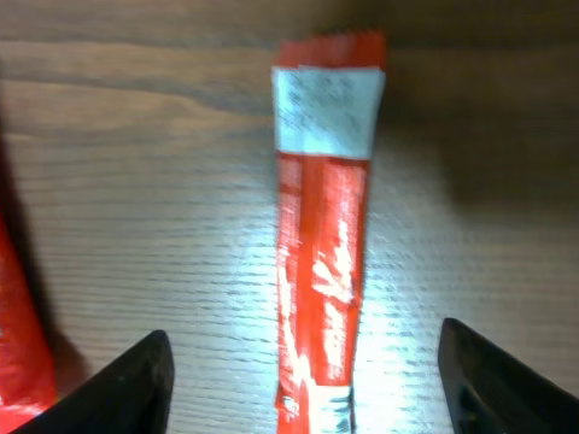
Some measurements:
- Tell me the horizontal and vertical moves to align the end effector with the red snack pouch at (327, 72).
- Right 9 millimeters / up 62 millimeters.
- How far must you still advance to be level with the red snack pouch at (327, 72)?
- 43 millimeters.
